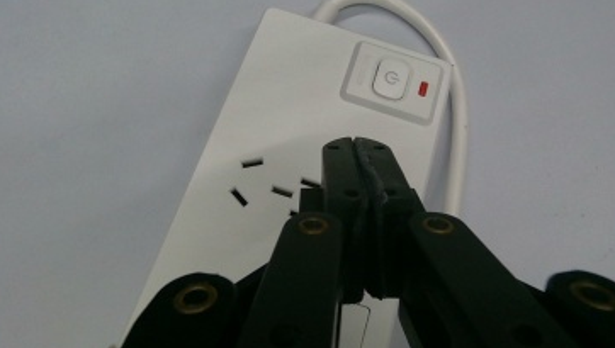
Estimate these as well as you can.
Q: Work out how far the white power strip located at (308, 123) is from the camera's viewpoint.
A: The camera is 14 centimeters from the white power strip located at (308, 123).
Q: Estimate the distance between the camera and the point at (452, 153).
A: The point at (452, 153) sits about 16 centimeters away.
Q: Compared with the point at (381, 170), is the point at (556, 136) farther from the camera? Reply YES or NO.
A: YES.
Q: Find the depth of the point at (45, 24).
A: It's 18 centimeters away.
Q: Is the point at (544, 262) at a shallower depth than the point at (194, 275)? Reply YES or NO.
A: NO.
Q: How much is the distance from the point at (279, 206) to the white power strip located at (308, 123)?
A: The distance is about 3 centimeters.
